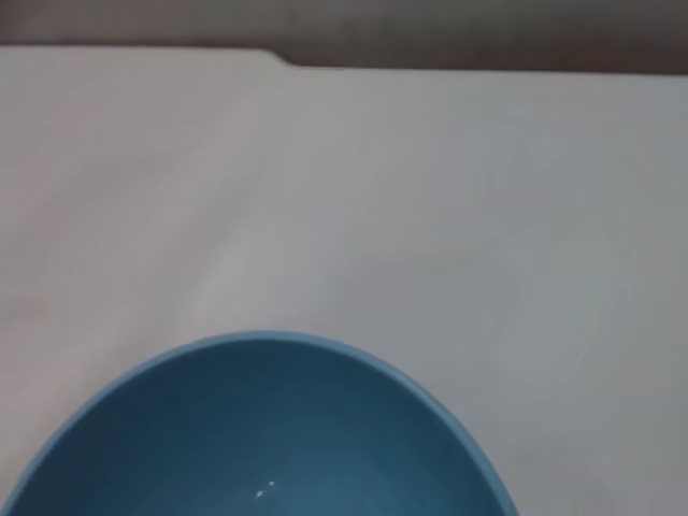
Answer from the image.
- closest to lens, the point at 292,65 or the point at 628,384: the point at 628,384
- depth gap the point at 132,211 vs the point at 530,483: 7.9 inches
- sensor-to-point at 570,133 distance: 16.3 inches
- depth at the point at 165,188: 18.9 inches
